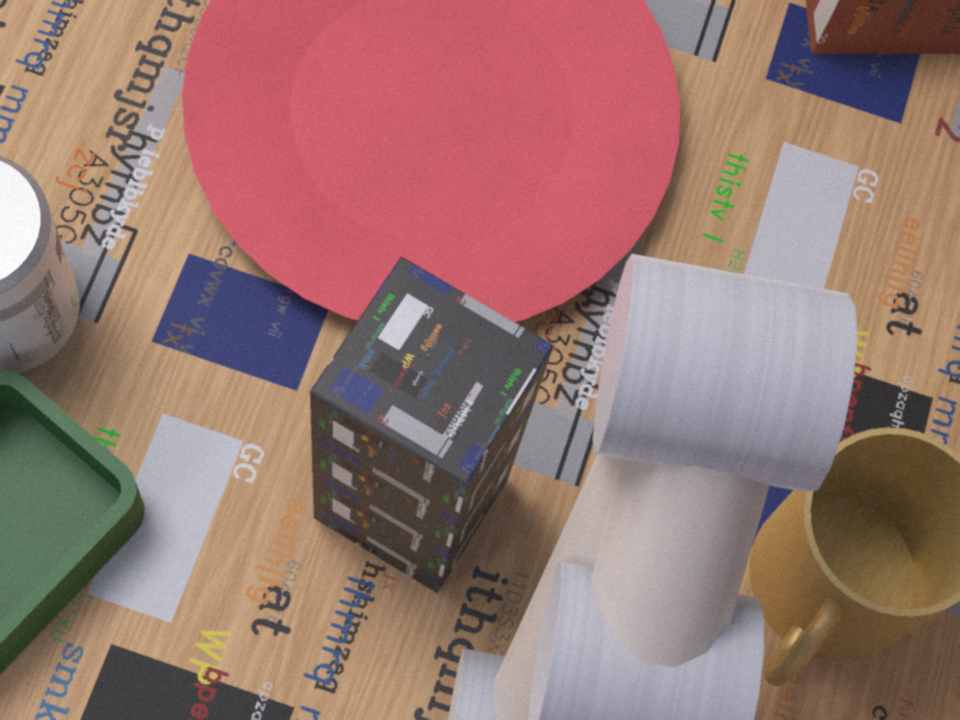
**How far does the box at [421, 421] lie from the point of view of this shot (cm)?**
about 70 cm

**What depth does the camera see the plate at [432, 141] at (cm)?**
about 96 cm

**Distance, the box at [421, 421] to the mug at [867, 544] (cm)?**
about 30 cm

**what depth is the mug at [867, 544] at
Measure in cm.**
about 90 cm

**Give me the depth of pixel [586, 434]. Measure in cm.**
about 91 cm

